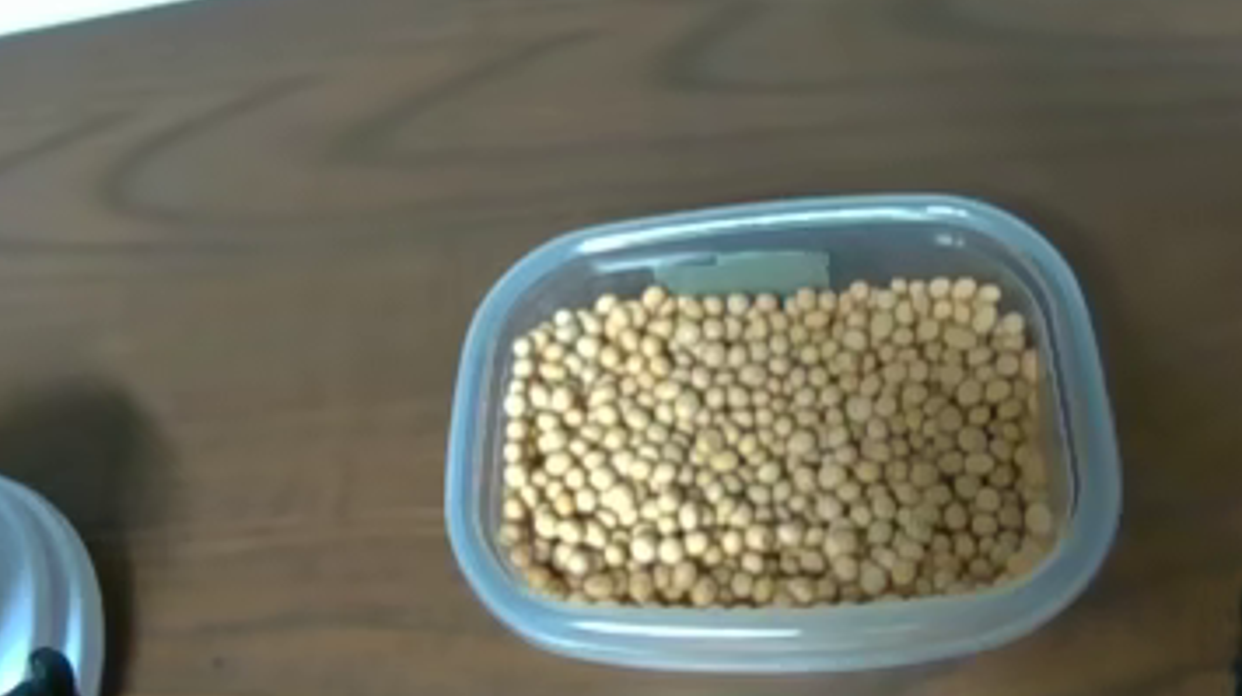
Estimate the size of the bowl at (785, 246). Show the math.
True span: about 15.9 cm
Edges: (449, 457), (1109, 418)
Span in pixels = sqrt((1109 - 449)^2 + (457 - 418)^2) = 661 px
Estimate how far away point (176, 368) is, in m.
0.414
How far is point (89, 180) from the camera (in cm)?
47.5
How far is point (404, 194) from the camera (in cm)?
43.3
